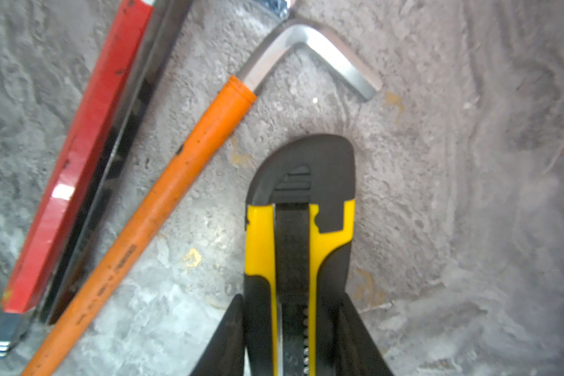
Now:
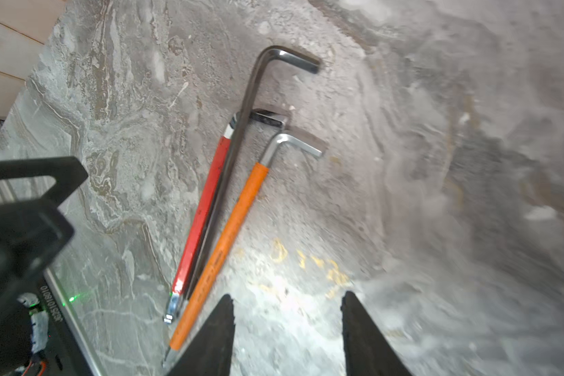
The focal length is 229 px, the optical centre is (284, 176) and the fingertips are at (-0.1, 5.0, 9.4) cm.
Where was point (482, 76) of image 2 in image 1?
out of view
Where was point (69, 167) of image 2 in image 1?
out of view
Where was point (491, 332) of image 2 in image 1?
[560, 356]
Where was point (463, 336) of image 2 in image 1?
[525, 363]
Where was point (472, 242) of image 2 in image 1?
out of view
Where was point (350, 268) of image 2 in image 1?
[392, 282]
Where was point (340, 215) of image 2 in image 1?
[389, 200]
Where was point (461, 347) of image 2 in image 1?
[519, 374]
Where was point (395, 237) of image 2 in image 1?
[469, 237]
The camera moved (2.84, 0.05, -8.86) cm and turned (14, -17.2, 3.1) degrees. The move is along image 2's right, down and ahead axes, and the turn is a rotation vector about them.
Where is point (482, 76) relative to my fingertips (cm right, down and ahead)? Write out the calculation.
Same point in image 1: out of view, so can't triangulate
Depth ≈ 13.8 cm
Right of the camera ≈ 12.1 cm
Down from the camera ≈ -5.7 cm
From the fingertips = (right, down, depth) - fingertips = (12.1, -5.7, 13.8) - (-0.1, 5.0, 9.4) = (12.2, -10.7, 4.4) cm
Between the fingers? no
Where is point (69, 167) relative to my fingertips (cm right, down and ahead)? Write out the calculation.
Same point in image 1: out of view, so can't triangulate
Depth ≈ 14.3 cm
Right of the camera = (x - centre x) · depth / focal length = (69 - 284) · 14.3 / 229 = -13.4 cm
Down from the camera = (y - centre y) · depth / focal length = (167 - 176) · 14.3 / 229 = -0.6 cm
From the fingertips = (right, down, depth) - fingertips = (-13.4, -0.6, 14.3) - (-0.1, 5.0, 9.4) = (-13.3, -5.6, 4.9) cm
Between the fingers? no
